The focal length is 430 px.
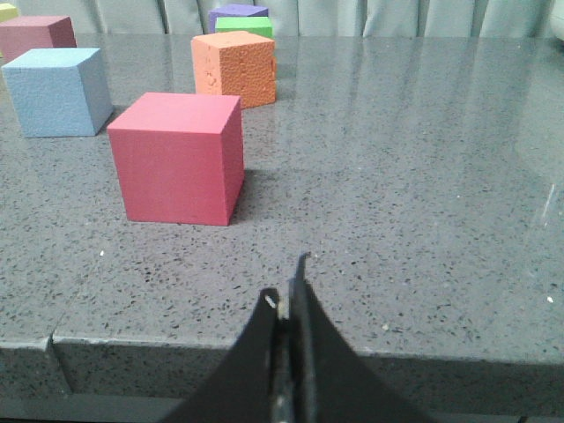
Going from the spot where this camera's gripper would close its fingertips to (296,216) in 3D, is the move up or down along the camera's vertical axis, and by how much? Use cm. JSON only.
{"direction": "up", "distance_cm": 2.3}

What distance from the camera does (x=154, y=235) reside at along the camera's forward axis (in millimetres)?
250

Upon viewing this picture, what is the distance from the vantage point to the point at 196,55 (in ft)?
1.421

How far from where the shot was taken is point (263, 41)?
0.407 m

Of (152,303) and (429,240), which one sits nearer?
(152,303)

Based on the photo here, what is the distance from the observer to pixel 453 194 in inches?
11.32

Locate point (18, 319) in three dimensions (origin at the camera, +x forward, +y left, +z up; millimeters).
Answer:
(197, 117, -53)

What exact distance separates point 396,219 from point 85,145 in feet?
0.840

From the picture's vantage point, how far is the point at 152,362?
19.0cm

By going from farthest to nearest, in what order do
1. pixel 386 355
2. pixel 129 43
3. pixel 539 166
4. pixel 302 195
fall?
pixel 129 43 > pixel 539 166 > pixel 302 195 > pixel 386 355

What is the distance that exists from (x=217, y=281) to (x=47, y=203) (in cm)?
14.0

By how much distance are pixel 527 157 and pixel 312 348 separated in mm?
318

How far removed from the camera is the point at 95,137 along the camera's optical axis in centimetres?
37.6

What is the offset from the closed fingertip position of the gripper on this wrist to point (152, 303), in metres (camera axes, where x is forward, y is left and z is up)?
(0.088, 0.062, -0.016)

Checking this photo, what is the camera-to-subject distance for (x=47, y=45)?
0.493 m

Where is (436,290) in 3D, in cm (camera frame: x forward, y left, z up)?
(21.2, -7.6, -4.3)

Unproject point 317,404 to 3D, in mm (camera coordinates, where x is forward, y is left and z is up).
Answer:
(66, -6, -31)

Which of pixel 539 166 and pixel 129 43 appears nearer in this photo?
pixel 539 166

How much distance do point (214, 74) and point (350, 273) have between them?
264 millimetres

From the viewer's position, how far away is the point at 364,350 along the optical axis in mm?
182

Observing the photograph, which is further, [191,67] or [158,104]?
[191,67]

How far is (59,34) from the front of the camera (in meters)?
0.508

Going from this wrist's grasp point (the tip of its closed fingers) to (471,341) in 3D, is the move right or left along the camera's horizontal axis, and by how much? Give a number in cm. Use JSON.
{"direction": "right", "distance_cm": 7.8}

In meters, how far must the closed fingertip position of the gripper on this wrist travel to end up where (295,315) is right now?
0.021

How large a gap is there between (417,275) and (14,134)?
35.2cm

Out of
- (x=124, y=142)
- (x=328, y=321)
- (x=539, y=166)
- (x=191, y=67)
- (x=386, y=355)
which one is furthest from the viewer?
(x=191, y=67)

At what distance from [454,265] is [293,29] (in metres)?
0.589
